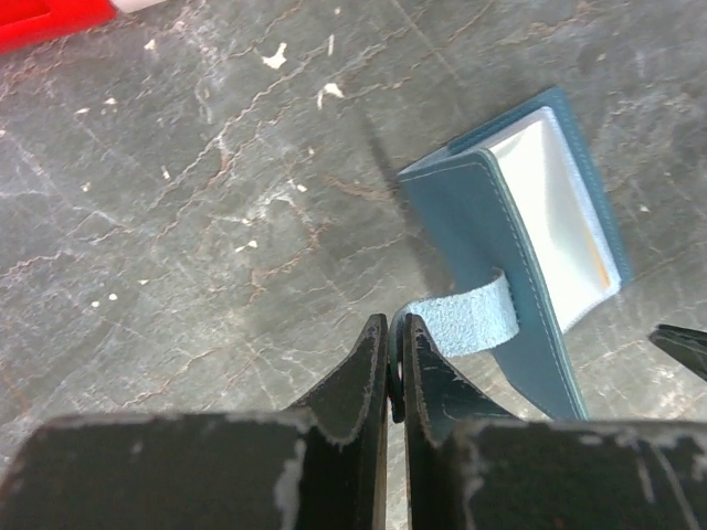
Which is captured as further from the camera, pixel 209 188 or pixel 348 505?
pixel 209 188

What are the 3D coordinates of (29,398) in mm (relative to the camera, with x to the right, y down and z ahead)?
(-134, 56, 212)

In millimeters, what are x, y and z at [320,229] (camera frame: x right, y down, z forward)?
(-13, -15, 209)

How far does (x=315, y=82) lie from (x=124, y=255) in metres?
0.105

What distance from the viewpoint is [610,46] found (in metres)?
0.204

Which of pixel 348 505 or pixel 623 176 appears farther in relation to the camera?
pixel 623 176

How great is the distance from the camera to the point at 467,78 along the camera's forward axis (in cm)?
20.2

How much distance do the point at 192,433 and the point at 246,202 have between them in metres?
0.177

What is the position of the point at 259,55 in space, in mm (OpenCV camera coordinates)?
(-37, -83, 193)

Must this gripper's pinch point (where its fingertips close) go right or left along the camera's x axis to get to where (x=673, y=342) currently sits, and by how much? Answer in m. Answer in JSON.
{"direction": "right", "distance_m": 0.097}

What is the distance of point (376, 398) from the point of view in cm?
8.6

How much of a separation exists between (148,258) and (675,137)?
247 mm

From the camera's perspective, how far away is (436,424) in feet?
0.228

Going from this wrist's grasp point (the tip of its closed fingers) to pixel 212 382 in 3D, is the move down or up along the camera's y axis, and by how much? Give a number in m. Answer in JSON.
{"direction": "down", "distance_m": 0.033}

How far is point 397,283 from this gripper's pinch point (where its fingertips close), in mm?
70

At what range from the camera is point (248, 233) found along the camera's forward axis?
207 mm

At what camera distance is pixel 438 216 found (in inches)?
7.42

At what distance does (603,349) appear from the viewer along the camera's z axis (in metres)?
0.236

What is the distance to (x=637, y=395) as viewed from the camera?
0.243 metres

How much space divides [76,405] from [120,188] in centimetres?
9.5

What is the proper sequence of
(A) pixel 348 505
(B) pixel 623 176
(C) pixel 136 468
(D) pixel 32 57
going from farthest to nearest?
1. (B) pixel 623 176
2. (D) pixel 32 57
3. (A) pixel 348 505
4. (C) pixel 136 468

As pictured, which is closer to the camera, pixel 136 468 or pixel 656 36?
pixel 136 468

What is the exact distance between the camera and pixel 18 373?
0.688 ft

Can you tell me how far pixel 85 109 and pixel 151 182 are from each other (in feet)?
0.113

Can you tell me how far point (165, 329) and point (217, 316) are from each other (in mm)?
22

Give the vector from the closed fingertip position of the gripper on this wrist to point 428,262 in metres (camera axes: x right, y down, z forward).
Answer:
(0.021, -0.020, 0.068)

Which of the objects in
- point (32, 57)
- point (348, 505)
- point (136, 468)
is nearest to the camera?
point (136, 468)
